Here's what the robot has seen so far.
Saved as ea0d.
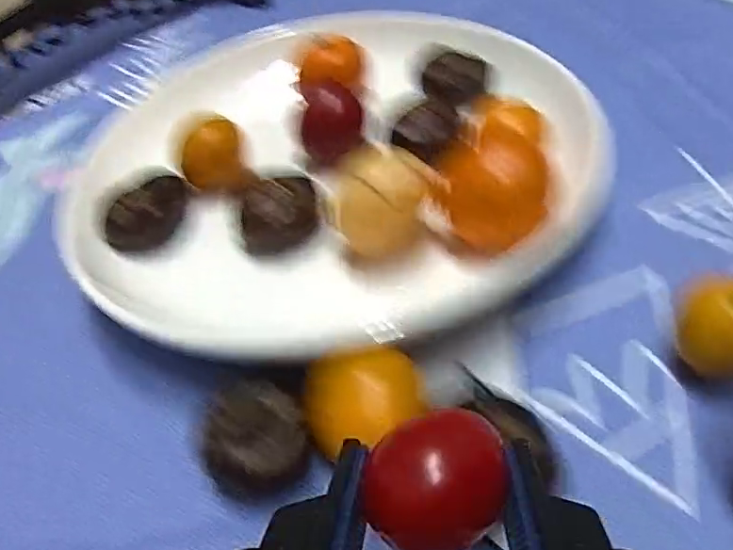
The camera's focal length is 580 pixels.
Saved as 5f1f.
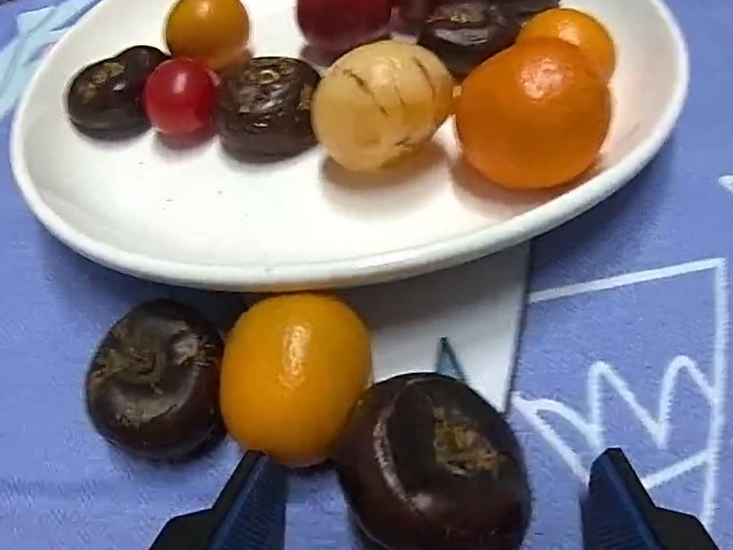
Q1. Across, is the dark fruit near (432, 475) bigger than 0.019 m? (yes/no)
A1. yes

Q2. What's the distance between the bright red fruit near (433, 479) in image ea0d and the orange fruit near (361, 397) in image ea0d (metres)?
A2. Roughly 0.065 m in a straight line.

